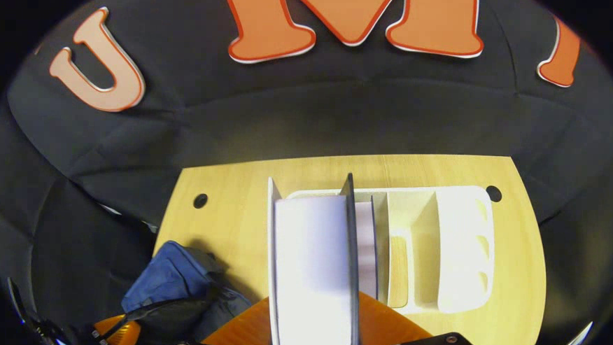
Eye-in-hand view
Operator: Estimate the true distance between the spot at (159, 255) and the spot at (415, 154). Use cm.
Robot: 66.9
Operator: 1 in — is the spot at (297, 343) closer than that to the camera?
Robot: No.
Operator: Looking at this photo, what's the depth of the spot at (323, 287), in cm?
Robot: 8.8
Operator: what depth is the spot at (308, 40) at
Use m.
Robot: 0.248
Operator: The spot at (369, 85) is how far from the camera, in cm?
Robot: 32.6
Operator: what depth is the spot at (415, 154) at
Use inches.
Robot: 21.9
